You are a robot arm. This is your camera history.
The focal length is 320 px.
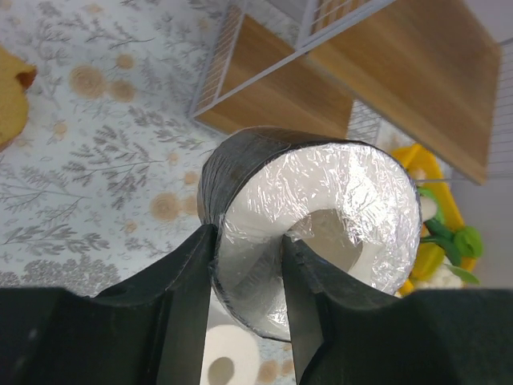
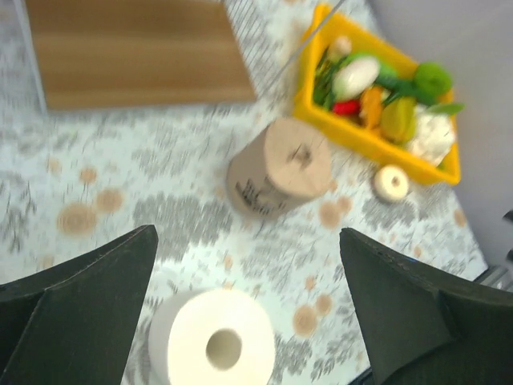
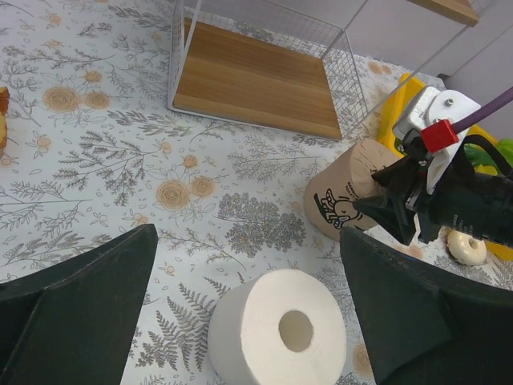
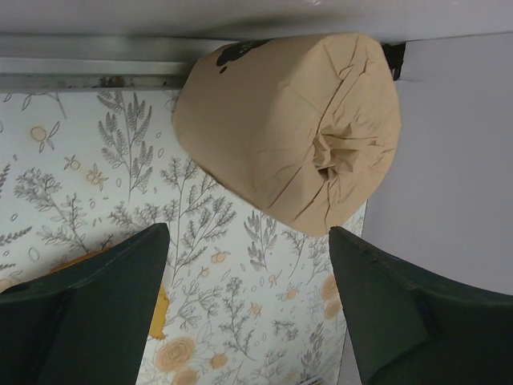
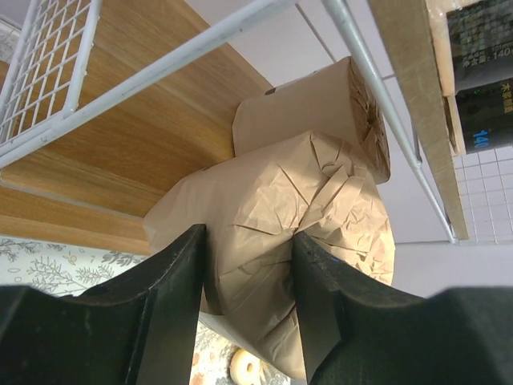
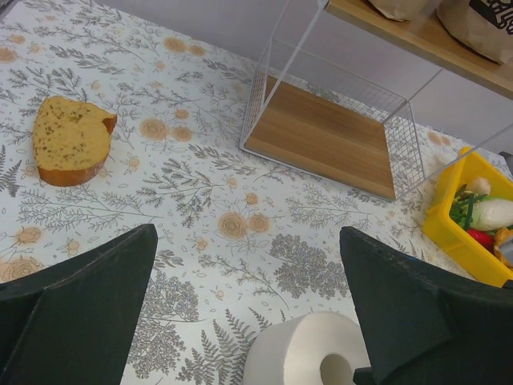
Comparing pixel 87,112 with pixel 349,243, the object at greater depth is pixel 87,112.
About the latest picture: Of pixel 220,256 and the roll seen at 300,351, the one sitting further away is pixel 220,256.
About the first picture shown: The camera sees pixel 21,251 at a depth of 0.344 m.
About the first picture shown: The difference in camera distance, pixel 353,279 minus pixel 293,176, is -0.045 m.
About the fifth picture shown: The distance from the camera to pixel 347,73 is 0.234 m.
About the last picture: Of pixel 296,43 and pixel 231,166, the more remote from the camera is pixel 296,43.
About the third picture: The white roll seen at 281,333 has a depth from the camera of 0.286 m.
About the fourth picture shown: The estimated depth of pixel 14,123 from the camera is 0.186 m.
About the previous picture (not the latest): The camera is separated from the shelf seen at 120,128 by 0.193 m.
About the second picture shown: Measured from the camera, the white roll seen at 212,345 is 0.295 m away.
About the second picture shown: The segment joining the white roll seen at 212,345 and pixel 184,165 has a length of 0.232 m.
